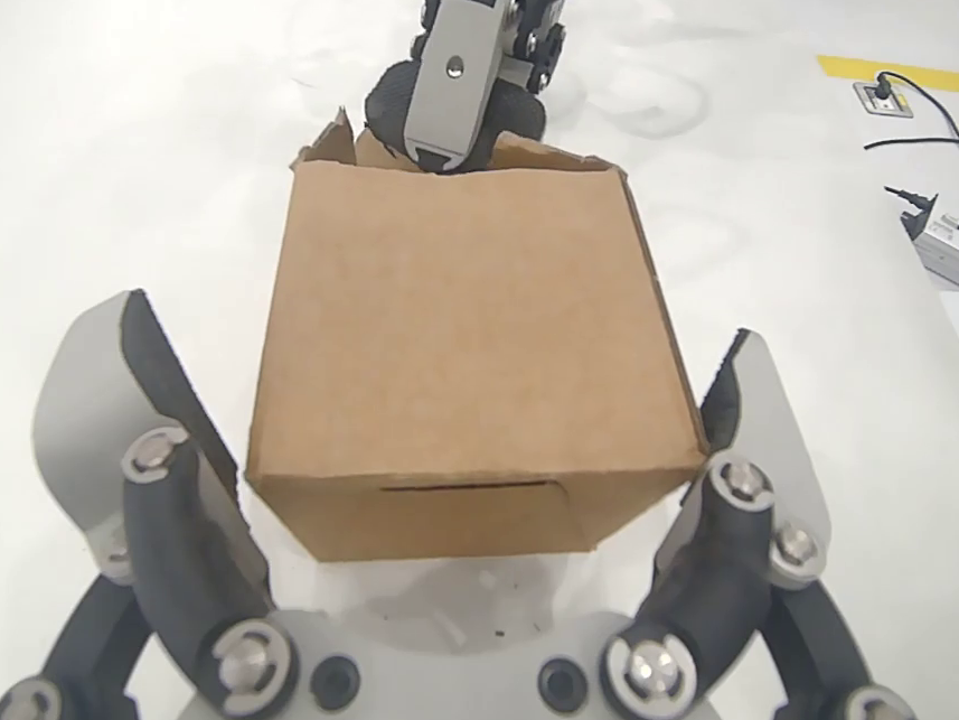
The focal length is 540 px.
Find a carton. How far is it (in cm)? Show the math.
Location: (459, 335)
Opposite edges: (266, 332), (688, 380)
Size in the image = sqrt((688 - 266)^2 + (380 - 332)^2) = 425 px
True size ≈ 8.0 cm
Distance = focal length * true size / size in the image = 540 * 8.0 / 425 = 10.2 cm
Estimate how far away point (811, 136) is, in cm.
28.2
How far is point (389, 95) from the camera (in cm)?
17.6
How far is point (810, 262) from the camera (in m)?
0.230
